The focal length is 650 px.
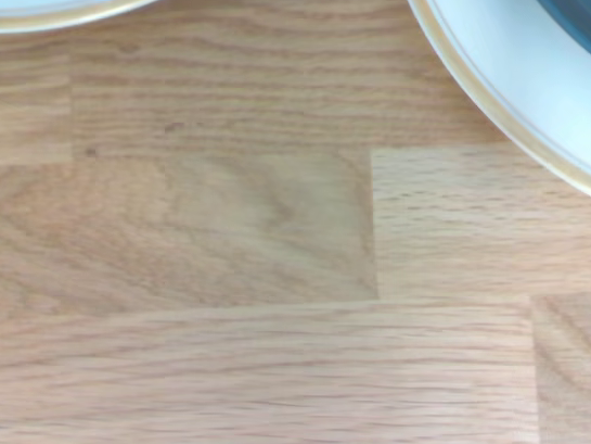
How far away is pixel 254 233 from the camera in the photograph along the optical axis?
220 millimetres

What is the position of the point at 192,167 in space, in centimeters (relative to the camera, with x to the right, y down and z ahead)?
(-3.5, -1.8, 22.2)

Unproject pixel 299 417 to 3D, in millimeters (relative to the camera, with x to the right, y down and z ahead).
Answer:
(1, 65, 218)

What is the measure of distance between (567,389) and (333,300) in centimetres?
8.3

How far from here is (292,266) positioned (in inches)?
8.64

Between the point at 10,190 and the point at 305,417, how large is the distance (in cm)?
12.5

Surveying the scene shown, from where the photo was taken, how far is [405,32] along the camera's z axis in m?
0.221

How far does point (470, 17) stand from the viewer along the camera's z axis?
20.8cm

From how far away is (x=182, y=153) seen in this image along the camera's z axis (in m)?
0.222

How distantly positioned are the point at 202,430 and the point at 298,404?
1.30 inches

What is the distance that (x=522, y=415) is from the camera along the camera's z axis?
216mm

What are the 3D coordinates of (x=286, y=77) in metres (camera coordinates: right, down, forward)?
(-0.003, -0.049, 0.221)

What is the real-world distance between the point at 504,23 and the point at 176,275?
136 millimetres

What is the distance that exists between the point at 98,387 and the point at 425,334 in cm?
11.1

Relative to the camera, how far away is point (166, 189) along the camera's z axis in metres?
0.222

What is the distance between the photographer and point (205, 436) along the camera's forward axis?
0.219 meters

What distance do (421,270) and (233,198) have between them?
68 millimetres

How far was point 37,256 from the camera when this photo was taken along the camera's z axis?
22.2 centimetres
